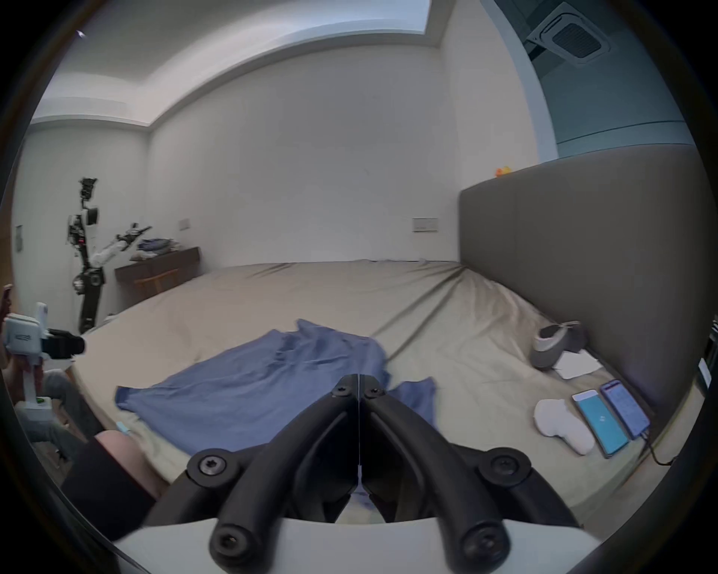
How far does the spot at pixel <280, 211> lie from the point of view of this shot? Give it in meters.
1.474 meters

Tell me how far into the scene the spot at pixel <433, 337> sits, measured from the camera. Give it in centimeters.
55.9 centimeters

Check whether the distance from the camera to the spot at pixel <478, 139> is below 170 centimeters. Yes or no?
Yes

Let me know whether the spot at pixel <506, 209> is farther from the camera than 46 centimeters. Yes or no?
Yes

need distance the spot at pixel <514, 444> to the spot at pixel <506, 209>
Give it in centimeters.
83.7 centimeters

